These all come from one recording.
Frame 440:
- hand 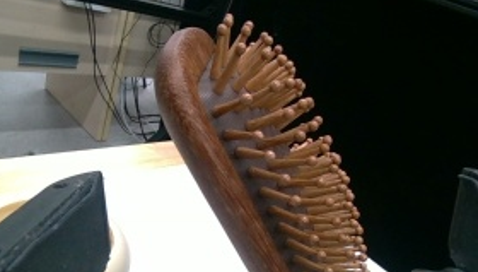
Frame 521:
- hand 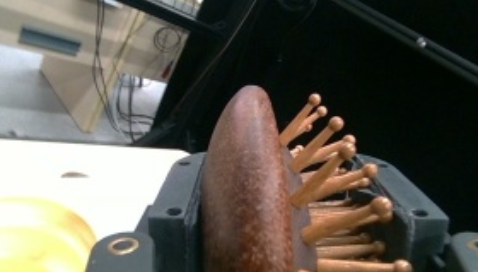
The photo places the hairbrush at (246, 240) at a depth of 69 mm.
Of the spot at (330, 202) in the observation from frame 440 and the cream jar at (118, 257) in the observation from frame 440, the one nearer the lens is the spot at (330, 202) in the observation from frame 440.
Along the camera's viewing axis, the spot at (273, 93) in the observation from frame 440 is 124 mm out.
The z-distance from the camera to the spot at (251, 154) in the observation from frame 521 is 80 mm.
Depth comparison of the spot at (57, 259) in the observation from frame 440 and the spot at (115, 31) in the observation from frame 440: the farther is the spot at (115, 31) in the observation from frame 440.
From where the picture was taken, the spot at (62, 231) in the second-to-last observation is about 71 mm away.
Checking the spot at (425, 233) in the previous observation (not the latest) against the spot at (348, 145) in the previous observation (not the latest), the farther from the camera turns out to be the spot at (348, 145) in the previous observation (not the latest).
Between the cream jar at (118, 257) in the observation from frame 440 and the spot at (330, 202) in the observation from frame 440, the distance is 158 mm.
